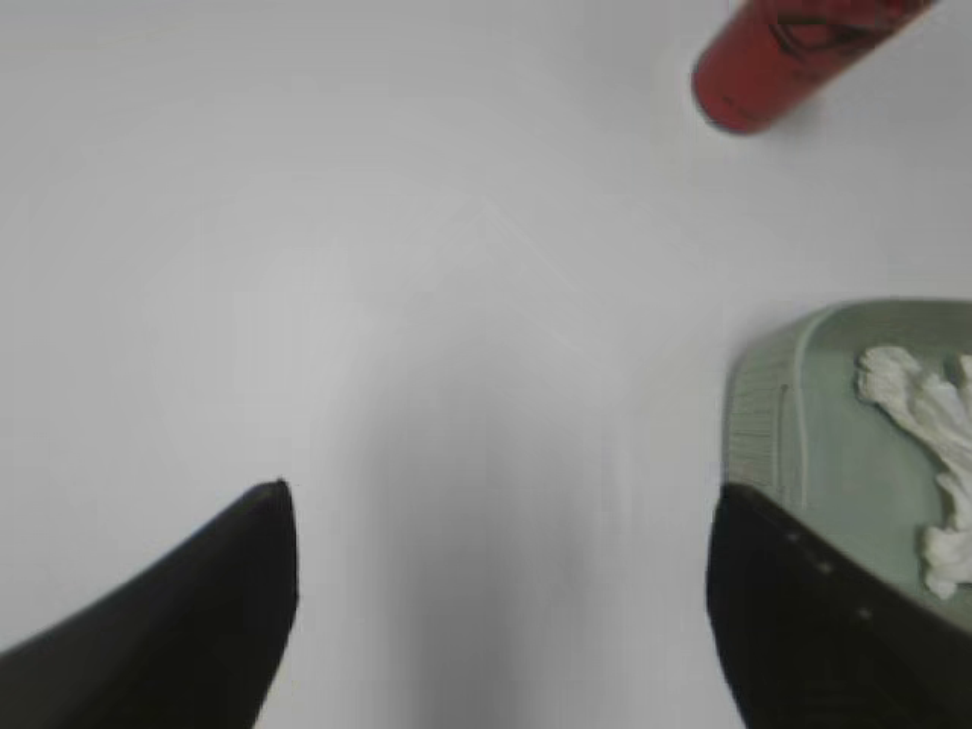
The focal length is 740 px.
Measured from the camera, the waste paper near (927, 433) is 43.0 centimetres away.
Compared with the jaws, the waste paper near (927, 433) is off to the right.
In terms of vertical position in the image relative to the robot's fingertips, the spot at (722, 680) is further down.
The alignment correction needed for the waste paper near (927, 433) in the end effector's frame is 24.8 centimetres to the right and 13.2 centimetres down.
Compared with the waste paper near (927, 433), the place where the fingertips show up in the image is lower.
